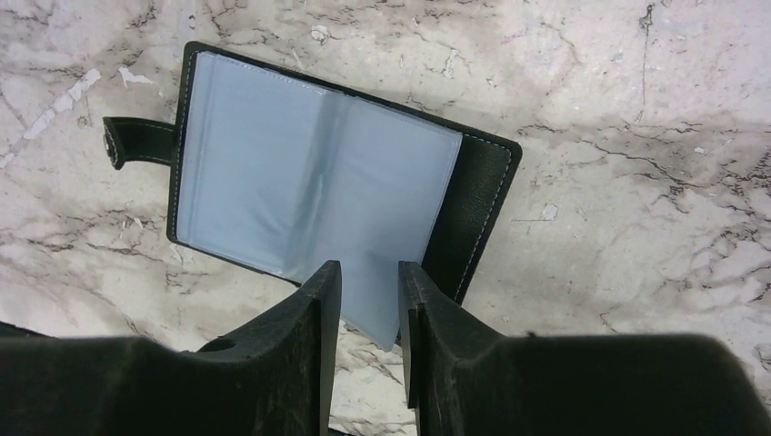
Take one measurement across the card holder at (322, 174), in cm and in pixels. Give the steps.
Actual span ≈ 17.5 cm
Edges: (132, 119), (478, 257)
Apparent span = √((478 - 132)² + (257 - 119)²) = 373 px
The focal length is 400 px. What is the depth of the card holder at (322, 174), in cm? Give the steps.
Distance from the camera = focal length × actual span / apparent span = 400 × 17.5 / 373 = 18.8 cm
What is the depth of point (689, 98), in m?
0.157
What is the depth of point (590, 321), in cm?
19.2
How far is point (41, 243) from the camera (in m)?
0.231
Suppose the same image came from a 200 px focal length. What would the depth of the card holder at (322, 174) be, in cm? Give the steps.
Distance from the camera = focal length × actual span / apparent span = 200 × 17.5 / 373 = 9.4 cm
